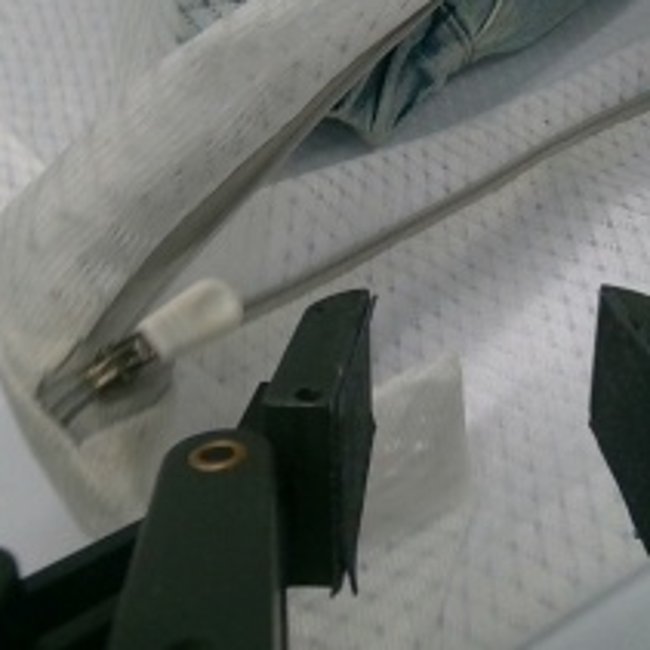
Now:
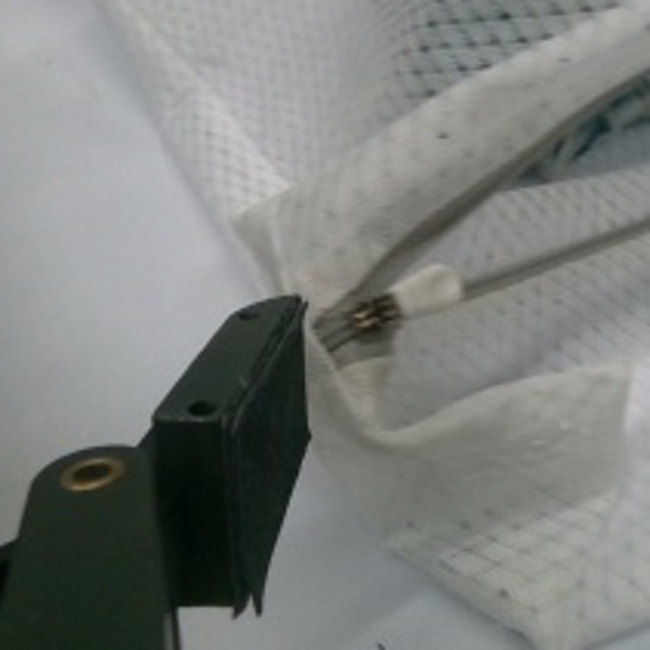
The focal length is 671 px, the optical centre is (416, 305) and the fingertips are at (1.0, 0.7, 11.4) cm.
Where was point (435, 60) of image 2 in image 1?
[197, 22]
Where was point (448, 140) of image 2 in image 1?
[175, 126]
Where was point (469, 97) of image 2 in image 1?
[190, 66]
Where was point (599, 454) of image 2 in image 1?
[440, 467]
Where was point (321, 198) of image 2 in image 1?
[23, 226]
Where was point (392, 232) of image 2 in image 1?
[129, 253]
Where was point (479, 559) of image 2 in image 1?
[321, 617]
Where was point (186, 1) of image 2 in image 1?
out of view
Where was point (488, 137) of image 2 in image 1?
[232, 114]
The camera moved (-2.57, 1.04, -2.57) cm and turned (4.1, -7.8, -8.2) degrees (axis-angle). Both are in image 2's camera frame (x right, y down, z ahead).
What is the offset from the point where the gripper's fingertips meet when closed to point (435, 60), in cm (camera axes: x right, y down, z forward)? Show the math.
In image 1: (197, 22)
Lens distortion: small
With the camera's turn undone = (197, 22) rotated by (-4.1, 7.8, 8.2) degrees = (335, 64)
Shift in x = 335 − 435 = -100 px
Pixels from centre = 335 − 416 = -81 px
Depth = (focal length × move right − pixels from centre × move ahead) ÷ shift = (671 × (-2.57) − (-81) × (-2.57)) ÷ (-100) = (-1724.47 − 208.17) ÷ (-100) = -1932.64 ÷ (-100) = 19.3 cm
Right of the camera = (x − centre x) × depth ÷ focal length = (435 − 416) × 19.3 ÷ 671 = 0.5 cm
Down from the camera = (y − centre y) × depth ÷ focal length = (60 − 305) × 19.3 ÷ 671 = -7.0 cm
From the fingertips = (right, down, depth) − fingertips = (0.5, -7.0, 19.3) − (1.0, 0.7, 11.4) = (-0.5, -7.7, 7.9) cm
If I closed now, would that point be between the fingertips? no
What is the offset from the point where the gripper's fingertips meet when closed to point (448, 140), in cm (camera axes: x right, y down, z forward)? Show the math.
In image 1: (175, 126)
Lens distortion: small
With the camera's turn undone = (175, 126) rotated by (-4.1, 7.8, 8.2) degrees = (300, 157)
Shift in x = 300 − 448 = -148 px
Pixels from centre = 300 − 416 = -116 px
Depth = (focal length × move right − pixels from centre × move ahead) ÷ shift = (671 × (-2.57) − (-116) × (-2.57)) ÷ (-148) = (-1724.47 − 298.12) ÷ (-148) = -2022.59 ÷ (-148) = 13.7 cm
Right of the camera = (x − centre x) × depth ÷ focal length = (448 − 416) × 13.7 ÷ 671 = 0.7 cm
Down from the camera = (y − centre y) × depth ÷ focal length = (140 − 305) × 13.7 ÷ 671 = -3.4 cm
From the fingertips = (right, down, depth) − fingertips = (0.7, -3.4, 13.7) − (1.0, 0.7, 11.4) = (-0.3, -4.1, 2.3) cm
If I closed now, would that point be between the fingertips? no
